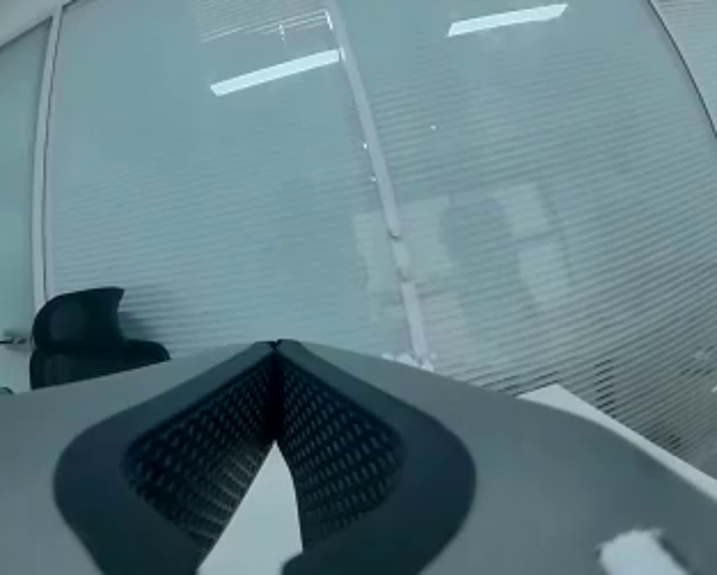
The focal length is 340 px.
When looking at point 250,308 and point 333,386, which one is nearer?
point 333,386

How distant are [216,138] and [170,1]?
59.6 cm

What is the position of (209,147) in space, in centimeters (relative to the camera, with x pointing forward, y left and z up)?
(81.9, 40.0, 36.5)

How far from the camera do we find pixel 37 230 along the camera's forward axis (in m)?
0.831

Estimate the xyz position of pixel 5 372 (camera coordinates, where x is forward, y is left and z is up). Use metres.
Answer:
(0.887, 1.193, -0.411)

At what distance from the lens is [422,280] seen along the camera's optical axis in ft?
2.734

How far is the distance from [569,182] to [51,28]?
1.907 meters

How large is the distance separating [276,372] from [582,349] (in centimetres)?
94.0

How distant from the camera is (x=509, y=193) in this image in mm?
814

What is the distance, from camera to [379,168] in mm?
811

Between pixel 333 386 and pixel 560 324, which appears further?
pixel 560 324

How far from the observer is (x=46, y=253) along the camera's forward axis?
85.2cm

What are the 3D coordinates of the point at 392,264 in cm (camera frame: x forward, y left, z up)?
(83.5, -8.1, 5.2)

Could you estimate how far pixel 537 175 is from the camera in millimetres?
809

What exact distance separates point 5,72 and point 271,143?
135.5cm

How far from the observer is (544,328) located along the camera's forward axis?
838mm

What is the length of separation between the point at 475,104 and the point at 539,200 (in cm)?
28.7

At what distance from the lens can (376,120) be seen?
80.4 centimetres

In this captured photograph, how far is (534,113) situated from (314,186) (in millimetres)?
603

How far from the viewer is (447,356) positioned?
2.780ft

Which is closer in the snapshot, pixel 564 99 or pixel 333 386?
pixel 333 386
